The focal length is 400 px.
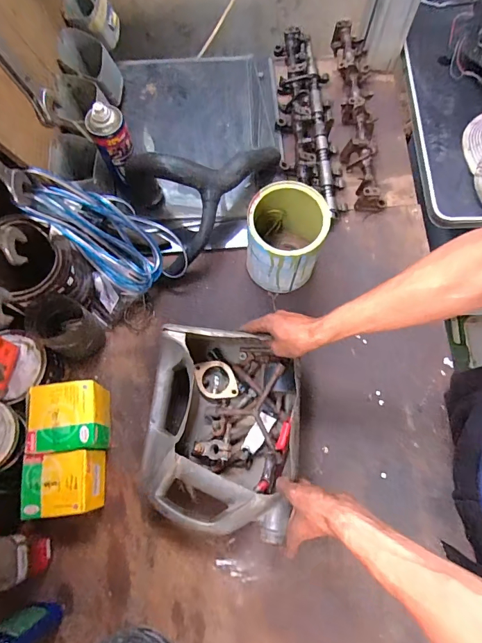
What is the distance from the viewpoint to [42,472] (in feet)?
1.90

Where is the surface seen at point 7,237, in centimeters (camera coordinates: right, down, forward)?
(-22.6, -8.1, 38.9)

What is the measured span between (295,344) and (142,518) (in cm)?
37.6

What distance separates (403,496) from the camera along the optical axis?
2.135ft

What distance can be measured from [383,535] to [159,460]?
1.050 ft

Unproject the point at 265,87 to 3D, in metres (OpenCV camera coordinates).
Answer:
(0.057, -0.536, 0.909)

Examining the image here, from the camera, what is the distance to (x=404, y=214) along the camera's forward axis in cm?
80.0

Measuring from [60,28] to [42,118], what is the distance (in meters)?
0.45

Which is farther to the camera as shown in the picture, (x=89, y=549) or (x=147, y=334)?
(x=147, y=334)

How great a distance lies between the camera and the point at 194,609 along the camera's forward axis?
60.8 cm

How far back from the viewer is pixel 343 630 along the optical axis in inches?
23.51

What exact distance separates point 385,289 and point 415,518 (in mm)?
392

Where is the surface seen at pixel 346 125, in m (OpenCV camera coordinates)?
(0.234, -0.433, 0.877)

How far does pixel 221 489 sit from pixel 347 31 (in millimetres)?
967

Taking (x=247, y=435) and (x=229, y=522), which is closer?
(x=229, y=522)

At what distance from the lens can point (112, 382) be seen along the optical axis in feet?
2.35

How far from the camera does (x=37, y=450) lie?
58.0 cm

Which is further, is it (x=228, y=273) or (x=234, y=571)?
(x=228, y=273)

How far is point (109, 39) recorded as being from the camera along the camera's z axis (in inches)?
32.92

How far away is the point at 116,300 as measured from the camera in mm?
730

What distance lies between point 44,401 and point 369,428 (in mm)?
523

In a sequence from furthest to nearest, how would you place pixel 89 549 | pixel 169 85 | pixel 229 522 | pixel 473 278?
1. pixel 169 85
2. pixel 89 549
3. pixel 229 522
4. pixel 473 278

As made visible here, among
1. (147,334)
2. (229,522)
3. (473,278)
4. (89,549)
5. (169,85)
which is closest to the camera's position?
(473,278)
